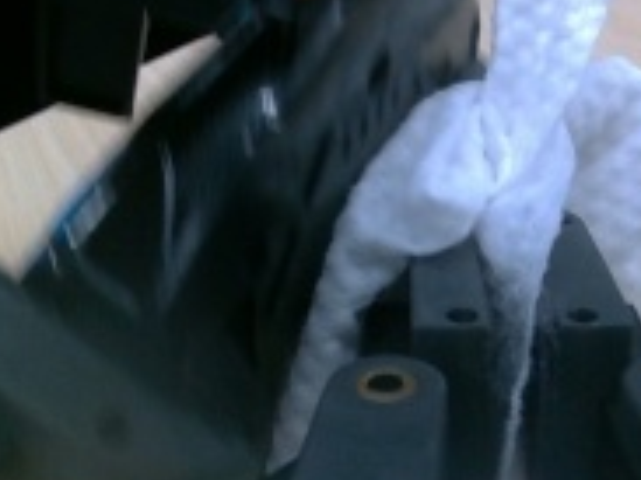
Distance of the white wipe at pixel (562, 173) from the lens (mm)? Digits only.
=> 88
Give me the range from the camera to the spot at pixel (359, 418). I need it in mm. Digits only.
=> 64
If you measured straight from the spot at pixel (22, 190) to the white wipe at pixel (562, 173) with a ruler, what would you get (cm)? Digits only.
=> 37.4
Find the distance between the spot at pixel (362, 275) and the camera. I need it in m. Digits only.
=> 0.090
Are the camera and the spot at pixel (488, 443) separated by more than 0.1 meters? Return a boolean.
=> false
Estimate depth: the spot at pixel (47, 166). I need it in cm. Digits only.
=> 42.7
